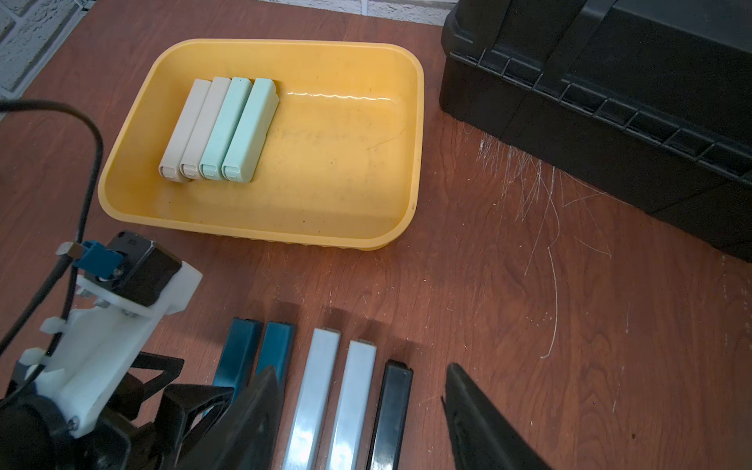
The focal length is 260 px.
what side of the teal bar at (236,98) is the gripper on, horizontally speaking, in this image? right
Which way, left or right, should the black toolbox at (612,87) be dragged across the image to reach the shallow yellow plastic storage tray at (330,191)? left
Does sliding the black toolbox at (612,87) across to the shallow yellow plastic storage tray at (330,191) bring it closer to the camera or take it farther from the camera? farther
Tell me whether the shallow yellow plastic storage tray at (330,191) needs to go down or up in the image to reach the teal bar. up
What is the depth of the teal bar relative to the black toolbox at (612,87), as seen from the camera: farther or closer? farther
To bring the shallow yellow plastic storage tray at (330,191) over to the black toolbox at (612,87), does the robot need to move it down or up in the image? up
